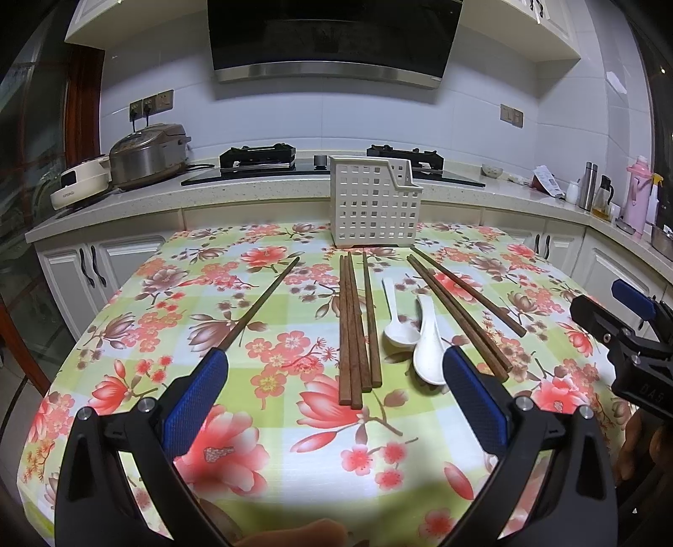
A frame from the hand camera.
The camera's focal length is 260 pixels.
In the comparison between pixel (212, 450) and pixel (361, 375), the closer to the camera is pixel (212, 450).
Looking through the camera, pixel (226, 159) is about 639 millimetres away.
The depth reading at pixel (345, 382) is 189 millimetres.
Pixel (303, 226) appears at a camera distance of 522 millimetres.
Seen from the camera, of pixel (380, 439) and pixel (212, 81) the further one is pixel (212, 81).
